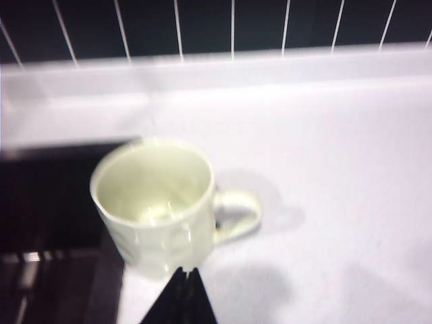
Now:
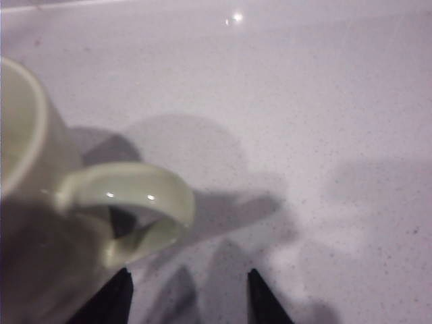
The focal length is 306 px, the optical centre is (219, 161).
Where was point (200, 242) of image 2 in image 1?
[256, 238]
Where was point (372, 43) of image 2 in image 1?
[364, 131]
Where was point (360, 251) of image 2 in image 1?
[345, 250]
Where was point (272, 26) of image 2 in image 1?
[298, 117]
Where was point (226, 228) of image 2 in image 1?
[271, 232]
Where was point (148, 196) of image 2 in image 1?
[250, 200]
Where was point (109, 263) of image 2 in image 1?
[216, 239]
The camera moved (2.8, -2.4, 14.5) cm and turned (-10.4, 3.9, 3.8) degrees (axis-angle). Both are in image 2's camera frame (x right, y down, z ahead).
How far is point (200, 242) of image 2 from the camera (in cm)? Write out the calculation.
In image 1: (256, 238)
Lens distortion: small
Corrected for the turn = (256, 238) rotated by (10.4, -3.9, -3.8) degrees = (237, 179)
Shift in y = 179 - 242 = -63 px
Pixels from centre = 179 - 161 = 18 px
Depth = (focal length × move down - pixels from centre × move ahead) / shift = (306 × (-2.4) - 18 × 14.5) / (-63) = (-734.4 - 261) / (-63) = -995.4 / (-63) = 15.8 cm
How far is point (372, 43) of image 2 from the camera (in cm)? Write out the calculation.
In image 1: (364, 131)
Lens distortion: small
Corrected for the turn = (364, 131) rotated by (10.4, -3.9, -3.8) degrees = (340, 66)
Shift in x = 340 - 372 = -32 px
Pixels from centre = 340 - 219 = 121 px
Depth = (focal length × move right - pixels from centre × move ahead) / shift = (306 × 2.8 - 121 × 14.5) / (-32) = (856.8 - 1754.5) / (-32) = -897.7 / (-32) = 28.1 cm
